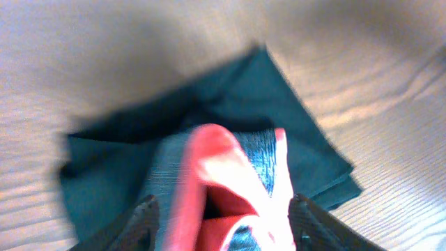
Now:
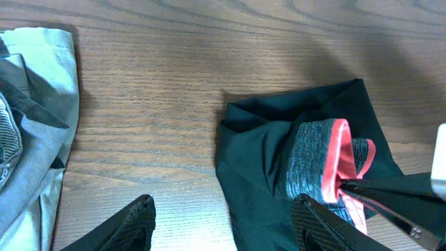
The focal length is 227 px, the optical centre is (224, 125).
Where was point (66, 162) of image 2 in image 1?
out of view
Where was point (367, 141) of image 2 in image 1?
[276, 132]
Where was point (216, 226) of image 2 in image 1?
out of view
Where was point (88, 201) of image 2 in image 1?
out of view
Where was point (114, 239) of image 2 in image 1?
on the gripper
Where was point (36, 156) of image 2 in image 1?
out of view
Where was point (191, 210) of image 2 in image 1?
out of view
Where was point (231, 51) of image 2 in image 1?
[67, 51]
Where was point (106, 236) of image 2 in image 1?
on the gripper
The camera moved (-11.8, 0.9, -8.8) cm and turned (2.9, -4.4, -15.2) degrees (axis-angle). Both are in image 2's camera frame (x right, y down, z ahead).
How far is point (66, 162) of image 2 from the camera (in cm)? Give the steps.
Same point in image 1: out of view, so can't triangulate
Depth by eye: about 25.9 cm
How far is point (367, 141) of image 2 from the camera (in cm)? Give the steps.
Same point in image 1: (276, 132)
Lens distortion: small
Corrected for the turn = (276, 132) rotated by (-2.9, 4.4, 15.2) degrees = (289, 160)
Parallax in x = 289 - 367 = -78 px
Pixels from centre = 289 - 224 = 65 px
Depth = (focal length * move right - pixels from centre * move ahead) / parallax = (227 * (-11.8) - 65 * (-8.8)) / (-78) = (-2678.6 - (-572)) / (-78) = -2106.6 / (-78) = 27.0 cm
